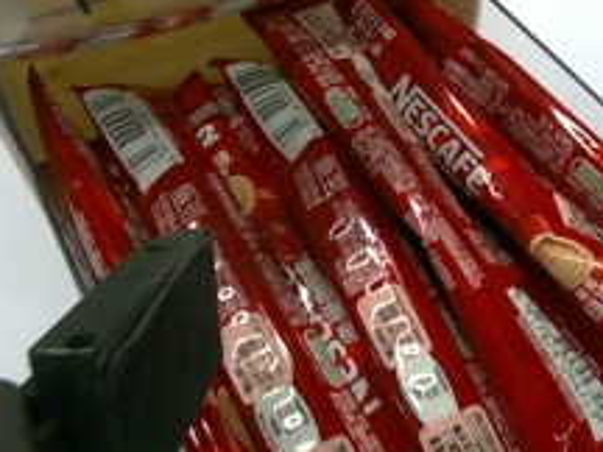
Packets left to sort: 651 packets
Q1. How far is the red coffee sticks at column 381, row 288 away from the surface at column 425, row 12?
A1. 8.5 cm

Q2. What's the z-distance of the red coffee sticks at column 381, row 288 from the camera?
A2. 12.9 cm

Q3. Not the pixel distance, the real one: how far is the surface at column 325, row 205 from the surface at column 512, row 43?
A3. 19.0 cm

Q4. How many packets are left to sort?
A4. 651 packets

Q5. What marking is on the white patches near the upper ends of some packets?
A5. Black barcode stripes.

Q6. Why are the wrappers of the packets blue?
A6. The wrappers are not blue; they are red.

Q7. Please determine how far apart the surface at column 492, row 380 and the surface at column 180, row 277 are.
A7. 6.7 cm

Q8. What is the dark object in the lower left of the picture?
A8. It is a black gripper finger.

